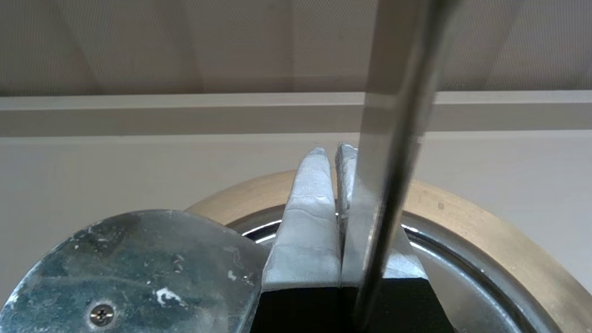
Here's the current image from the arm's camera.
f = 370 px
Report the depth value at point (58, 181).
270 mm
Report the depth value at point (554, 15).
249 mm
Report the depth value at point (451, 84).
294 mm
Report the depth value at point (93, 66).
283 mm
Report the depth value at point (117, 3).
248 mm
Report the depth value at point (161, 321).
143 mm
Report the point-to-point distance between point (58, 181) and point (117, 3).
133 mm
